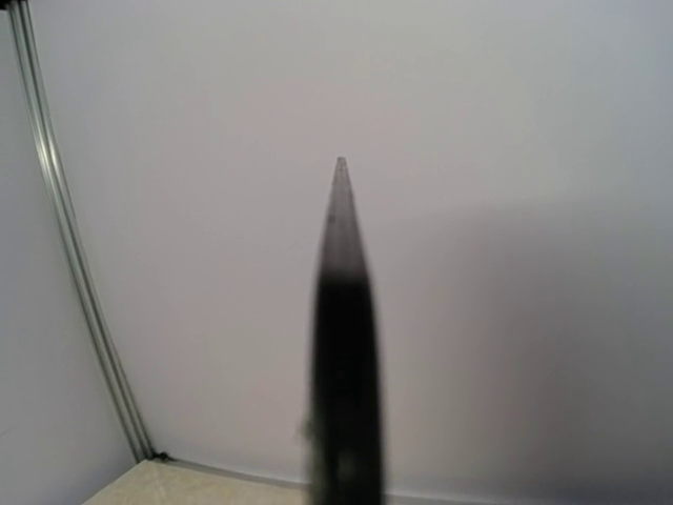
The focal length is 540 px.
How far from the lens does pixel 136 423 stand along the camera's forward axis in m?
1.042

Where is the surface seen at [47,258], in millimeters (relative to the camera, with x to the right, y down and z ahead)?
(-535, 10, 943)

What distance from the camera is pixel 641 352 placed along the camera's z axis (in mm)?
549

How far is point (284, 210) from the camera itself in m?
0.734

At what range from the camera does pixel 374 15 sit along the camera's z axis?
1.971 feet

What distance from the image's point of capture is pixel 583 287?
0.566 m

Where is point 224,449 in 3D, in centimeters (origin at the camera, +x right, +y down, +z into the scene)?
(-19.5, 35.9, 93.9)

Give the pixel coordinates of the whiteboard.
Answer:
(210,263)

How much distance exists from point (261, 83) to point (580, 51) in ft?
1.322

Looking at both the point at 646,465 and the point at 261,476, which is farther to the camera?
the point at 261,476

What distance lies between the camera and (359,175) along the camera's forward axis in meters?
0.666

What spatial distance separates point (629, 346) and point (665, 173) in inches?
7.76

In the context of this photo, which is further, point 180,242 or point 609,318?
point 180,242

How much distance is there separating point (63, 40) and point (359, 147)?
62.0 cm

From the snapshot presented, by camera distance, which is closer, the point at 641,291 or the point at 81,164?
the point at 641,291

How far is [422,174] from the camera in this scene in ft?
2.053

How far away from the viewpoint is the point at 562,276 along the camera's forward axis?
0.575 metres

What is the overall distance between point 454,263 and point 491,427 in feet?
0.740
